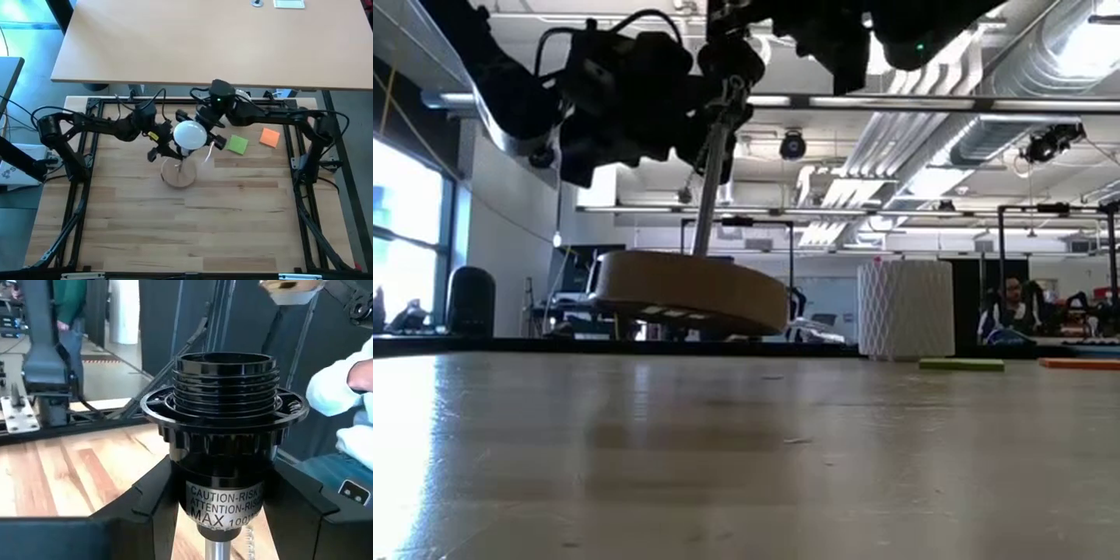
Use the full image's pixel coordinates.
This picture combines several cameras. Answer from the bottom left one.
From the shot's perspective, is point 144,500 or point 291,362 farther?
point 291,362

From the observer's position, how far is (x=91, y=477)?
0.423 m

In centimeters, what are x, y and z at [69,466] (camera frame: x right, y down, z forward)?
(-20.1, 8.0, 44.4)

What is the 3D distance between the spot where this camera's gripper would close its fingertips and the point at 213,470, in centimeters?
2.9

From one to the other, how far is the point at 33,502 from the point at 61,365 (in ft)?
0.768

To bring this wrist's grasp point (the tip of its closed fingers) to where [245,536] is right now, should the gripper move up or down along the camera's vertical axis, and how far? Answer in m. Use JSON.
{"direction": "down", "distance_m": 0.145}

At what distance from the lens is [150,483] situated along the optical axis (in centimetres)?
7.6

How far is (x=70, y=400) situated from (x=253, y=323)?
71.00 inches

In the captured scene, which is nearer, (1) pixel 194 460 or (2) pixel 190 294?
(1) pixel 194 460

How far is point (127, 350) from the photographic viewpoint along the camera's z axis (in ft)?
13.841

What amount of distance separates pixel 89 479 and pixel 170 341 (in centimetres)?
280.8

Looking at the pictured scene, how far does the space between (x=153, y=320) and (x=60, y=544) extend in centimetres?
343.1

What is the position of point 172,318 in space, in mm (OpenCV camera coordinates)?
(-154, -1176, 2933)

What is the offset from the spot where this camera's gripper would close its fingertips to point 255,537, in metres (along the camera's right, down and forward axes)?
(0.082, 0.146, 0.241)

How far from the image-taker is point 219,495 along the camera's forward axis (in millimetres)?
82

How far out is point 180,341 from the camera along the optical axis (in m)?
2.903

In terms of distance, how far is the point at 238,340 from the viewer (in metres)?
2.134

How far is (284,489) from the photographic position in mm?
75

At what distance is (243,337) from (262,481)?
7.096 ft

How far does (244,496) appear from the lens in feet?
0.272

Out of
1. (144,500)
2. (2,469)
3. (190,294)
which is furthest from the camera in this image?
(190,294)

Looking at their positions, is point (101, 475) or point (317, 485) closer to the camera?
point (317, 485)

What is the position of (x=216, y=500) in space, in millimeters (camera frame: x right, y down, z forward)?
(10, 27, 83)

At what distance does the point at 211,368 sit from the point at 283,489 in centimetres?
4.3

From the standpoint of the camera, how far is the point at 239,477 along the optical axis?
0.080 metres

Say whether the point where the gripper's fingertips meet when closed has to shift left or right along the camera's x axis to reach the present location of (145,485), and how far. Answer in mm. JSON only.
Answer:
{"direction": "left", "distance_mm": 28}

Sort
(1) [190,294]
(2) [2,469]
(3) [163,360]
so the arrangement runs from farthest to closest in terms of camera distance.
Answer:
(3) [163,360], (1) [190,294], (2) [2,469]
